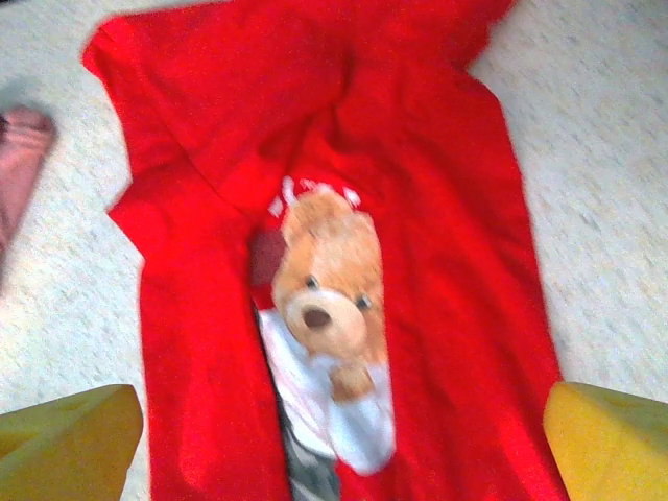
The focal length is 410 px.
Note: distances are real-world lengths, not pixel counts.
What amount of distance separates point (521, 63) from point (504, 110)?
0.033 meters

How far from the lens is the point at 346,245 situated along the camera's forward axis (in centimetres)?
27.5

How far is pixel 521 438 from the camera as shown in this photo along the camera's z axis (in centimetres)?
22.0

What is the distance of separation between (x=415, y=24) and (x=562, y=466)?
266 mm

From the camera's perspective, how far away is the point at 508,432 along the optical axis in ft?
0.730

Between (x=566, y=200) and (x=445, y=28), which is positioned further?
(x=445, y=28)

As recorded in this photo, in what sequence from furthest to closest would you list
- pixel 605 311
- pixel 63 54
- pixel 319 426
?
pixel 63 54, pixel 319 426, pixel 605 311

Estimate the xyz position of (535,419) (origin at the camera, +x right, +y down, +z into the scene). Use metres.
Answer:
(0.108, 0.089, 0.219)

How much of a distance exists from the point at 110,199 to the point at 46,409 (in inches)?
12.43

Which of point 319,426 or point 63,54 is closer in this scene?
point 319,426

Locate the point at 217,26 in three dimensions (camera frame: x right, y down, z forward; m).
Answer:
(-0.090, -0.174, 0.309)

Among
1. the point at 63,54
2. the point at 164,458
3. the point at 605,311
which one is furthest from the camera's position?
the point at 63,54

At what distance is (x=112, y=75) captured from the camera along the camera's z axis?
33.3 centimetres

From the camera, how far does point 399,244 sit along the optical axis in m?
0.254

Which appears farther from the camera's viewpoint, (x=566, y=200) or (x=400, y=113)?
(x=400, y=113)

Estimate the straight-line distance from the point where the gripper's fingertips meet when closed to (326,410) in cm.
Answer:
17.1

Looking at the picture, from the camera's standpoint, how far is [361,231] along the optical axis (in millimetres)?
273

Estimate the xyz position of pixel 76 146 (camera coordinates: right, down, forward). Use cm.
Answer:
(-24.0, -10.0, 37.5)

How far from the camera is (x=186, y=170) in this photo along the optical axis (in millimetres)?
306

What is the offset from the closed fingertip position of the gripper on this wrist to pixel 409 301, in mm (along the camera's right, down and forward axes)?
(44, -6, 155)

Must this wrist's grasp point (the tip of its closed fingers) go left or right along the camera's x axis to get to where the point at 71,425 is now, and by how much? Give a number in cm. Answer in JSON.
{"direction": "left", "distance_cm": 4.9}

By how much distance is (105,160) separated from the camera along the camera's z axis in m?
0.360

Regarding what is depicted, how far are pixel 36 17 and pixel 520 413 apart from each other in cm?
57.3

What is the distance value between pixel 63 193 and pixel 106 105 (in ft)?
0.295

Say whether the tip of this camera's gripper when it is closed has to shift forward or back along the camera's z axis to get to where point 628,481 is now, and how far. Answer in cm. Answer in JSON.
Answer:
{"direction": "back", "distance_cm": 2.4}

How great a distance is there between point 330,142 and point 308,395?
6.47 inches

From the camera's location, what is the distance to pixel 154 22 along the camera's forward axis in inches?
12.44
